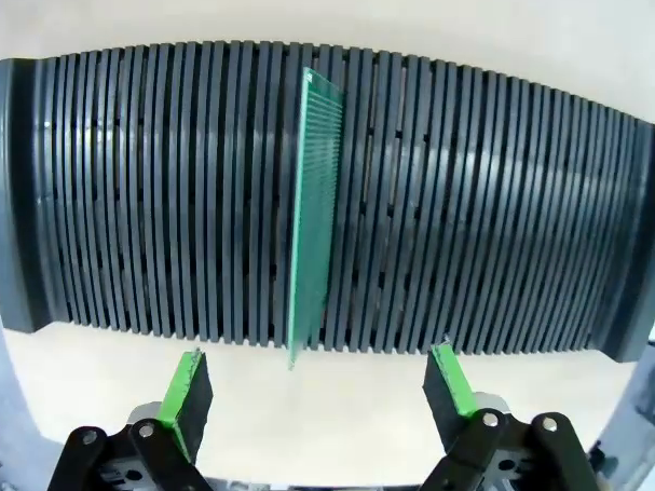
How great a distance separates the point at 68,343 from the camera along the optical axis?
0.821ft

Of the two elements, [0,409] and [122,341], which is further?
[0,409]

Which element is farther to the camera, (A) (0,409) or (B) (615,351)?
(A) (0,409)

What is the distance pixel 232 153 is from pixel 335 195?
0.196ft

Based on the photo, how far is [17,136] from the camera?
0.174m

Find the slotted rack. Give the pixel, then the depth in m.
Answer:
[138,199], 0.205 m

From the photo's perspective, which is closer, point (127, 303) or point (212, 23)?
point (212, 23)

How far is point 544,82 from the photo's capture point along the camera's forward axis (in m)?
0.215

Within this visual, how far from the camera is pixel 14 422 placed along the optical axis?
4.436 ft

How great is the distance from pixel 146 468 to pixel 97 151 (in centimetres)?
18.2

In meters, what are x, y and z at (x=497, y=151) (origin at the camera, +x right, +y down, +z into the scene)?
(0.098, -0.054, 0.206)

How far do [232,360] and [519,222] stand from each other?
20.5 cm

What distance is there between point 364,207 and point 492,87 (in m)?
0.102

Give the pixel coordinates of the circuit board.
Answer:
(315, 209)

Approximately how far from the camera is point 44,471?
1.462 meters

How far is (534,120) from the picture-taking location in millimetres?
201

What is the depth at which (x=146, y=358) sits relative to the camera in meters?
0.244

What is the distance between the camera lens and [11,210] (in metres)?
0.180

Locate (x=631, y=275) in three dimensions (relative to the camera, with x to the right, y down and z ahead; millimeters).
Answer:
(223, 22, 224)
